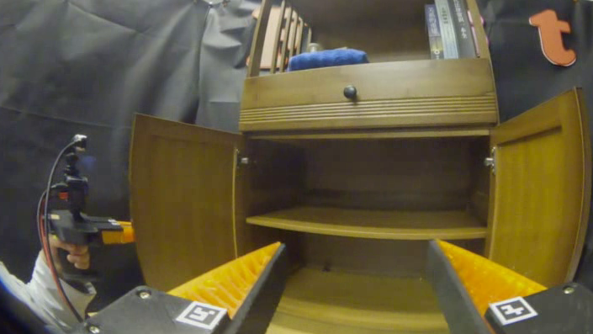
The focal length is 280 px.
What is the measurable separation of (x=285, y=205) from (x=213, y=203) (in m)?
0.313

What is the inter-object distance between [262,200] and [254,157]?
0.129 m

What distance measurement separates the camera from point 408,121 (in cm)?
45.0

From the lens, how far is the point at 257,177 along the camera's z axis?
27.08 inches

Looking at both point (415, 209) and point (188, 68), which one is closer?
point (415, 209)

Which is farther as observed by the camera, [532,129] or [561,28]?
[561,28]

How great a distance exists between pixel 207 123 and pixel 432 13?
0.875 meters

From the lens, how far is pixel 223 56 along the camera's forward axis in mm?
1021

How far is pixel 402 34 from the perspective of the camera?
32.18 inches

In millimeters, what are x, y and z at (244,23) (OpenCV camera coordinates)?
(-267, -706, 1033)

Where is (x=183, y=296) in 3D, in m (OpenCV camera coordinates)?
(-0.052, 0.064, 0.098)

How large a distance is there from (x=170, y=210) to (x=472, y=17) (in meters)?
0.773

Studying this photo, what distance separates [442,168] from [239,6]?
3.881 ft

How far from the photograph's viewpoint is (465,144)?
72.3 cm

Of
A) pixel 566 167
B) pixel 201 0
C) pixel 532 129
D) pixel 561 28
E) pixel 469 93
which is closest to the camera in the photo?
pixel 566 167

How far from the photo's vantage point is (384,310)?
22.64 inches

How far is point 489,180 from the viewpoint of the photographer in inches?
17.45

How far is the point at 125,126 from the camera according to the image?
71.4 cm

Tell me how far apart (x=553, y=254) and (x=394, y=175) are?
66.5cm

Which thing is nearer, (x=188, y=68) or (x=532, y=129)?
(x=532, y=129)

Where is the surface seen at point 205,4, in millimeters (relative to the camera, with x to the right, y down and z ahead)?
(-479, -824, 1006)

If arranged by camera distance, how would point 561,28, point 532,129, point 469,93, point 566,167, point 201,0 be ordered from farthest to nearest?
point 201,0, point 561,28, point 469,93, point 532,129, point 566,167

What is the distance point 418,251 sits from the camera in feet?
2.557
